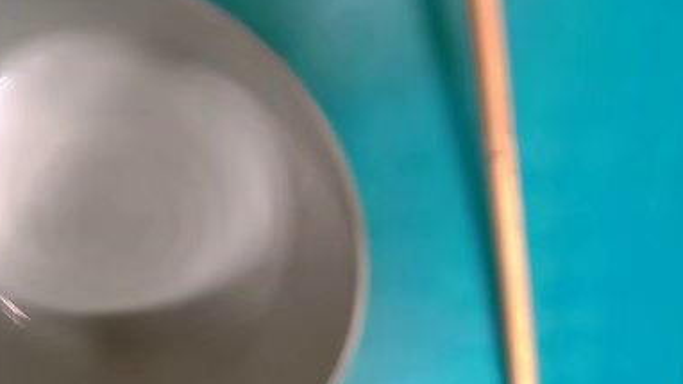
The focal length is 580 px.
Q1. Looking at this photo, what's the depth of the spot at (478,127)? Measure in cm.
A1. Close to 16.3 cm.

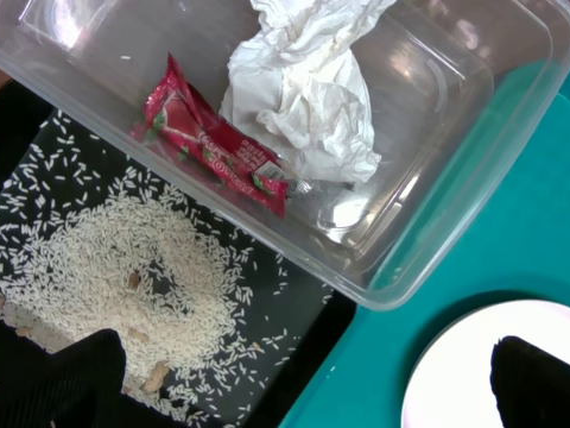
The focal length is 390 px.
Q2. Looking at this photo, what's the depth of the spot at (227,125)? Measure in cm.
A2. Close to 26.5 cm.

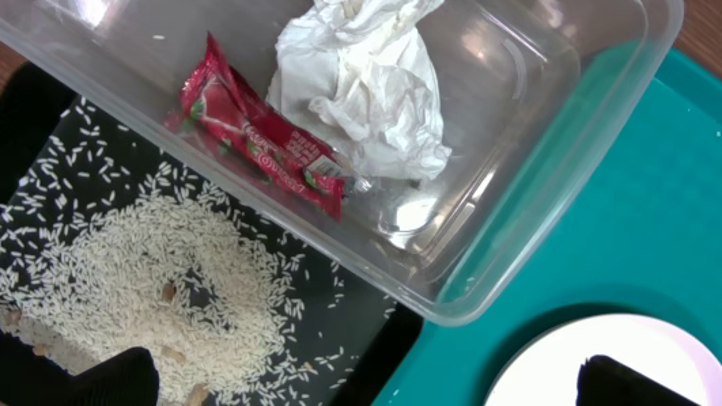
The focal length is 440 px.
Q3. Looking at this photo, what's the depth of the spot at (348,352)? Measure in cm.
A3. Close to 29.9 cm.

